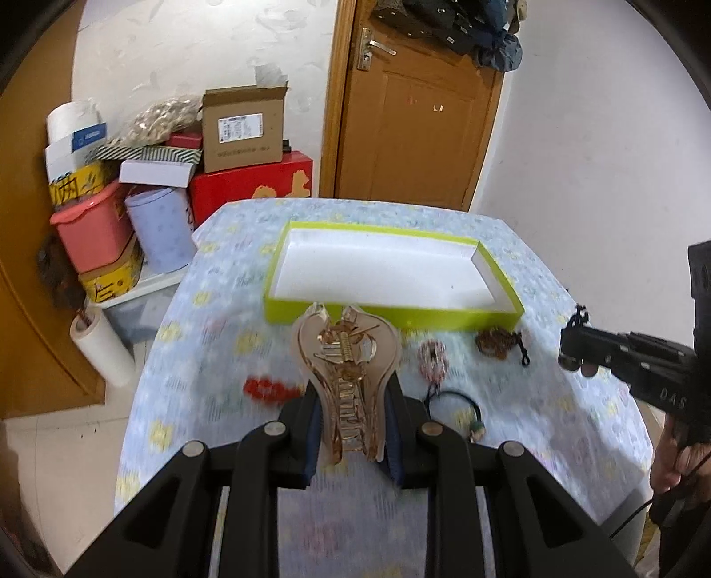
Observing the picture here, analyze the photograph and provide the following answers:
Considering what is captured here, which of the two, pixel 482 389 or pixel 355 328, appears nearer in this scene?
pixel 355 328

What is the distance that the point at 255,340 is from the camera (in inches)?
9.44

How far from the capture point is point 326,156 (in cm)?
93.3

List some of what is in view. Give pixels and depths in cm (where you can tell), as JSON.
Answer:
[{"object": "red bead bracelet", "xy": [266, 388]}, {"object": "green-rimmed tray", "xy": [502, 276], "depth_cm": 31.1}, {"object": "floral tablecloth", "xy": [551, 355], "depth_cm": 26.2}, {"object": "black hair tie", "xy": [453, 400]}]

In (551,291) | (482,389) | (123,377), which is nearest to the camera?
(482,389)

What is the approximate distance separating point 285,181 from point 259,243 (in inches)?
21.27

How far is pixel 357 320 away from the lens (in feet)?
0.41

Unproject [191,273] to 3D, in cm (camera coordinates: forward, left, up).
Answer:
(29.8, 20.0, 3.9)

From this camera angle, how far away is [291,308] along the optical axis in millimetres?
247

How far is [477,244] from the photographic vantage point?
36.9 centimetres

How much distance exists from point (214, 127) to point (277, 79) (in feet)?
0.73

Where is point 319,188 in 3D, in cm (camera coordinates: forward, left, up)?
(103.2, 12.8, 47.0)

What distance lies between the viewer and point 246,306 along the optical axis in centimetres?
26.9

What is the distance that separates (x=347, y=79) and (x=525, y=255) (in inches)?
33.31

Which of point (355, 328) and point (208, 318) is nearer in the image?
point (355, 328)

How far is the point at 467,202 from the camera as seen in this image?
4.626ft

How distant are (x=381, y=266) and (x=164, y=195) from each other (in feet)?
2.01

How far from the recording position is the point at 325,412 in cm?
10.6
